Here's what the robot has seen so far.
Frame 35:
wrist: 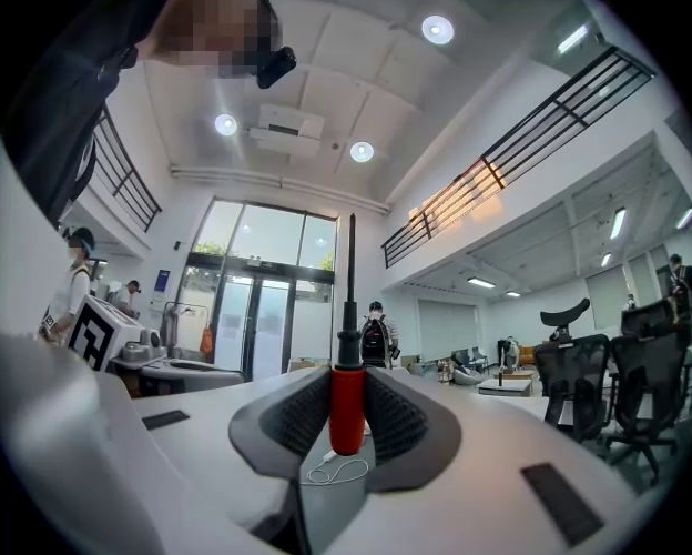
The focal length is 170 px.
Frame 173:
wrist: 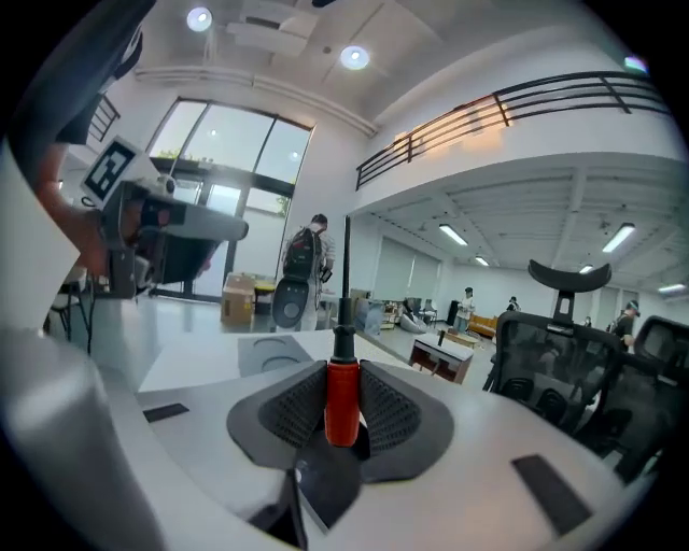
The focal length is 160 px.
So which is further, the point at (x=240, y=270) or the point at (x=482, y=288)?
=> point at (x=482, y=288)
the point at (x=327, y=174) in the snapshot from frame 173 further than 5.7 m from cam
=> No.
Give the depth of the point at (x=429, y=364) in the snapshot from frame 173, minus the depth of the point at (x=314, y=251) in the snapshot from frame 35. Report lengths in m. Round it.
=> -2.6
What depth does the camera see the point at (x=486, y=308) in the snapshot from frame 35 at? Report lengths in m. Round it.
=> 5.4
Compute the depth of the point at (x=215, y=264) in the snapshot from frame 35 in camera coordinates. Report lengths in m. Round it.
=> 3.3
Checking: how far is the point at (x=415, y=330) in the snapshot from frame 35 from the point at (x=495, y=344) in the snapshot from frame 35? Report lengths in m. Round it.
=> 4.0
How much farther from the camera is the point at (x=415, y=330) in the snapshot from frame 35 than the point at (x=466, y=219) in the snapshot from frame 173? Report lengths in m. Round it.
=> 1.6
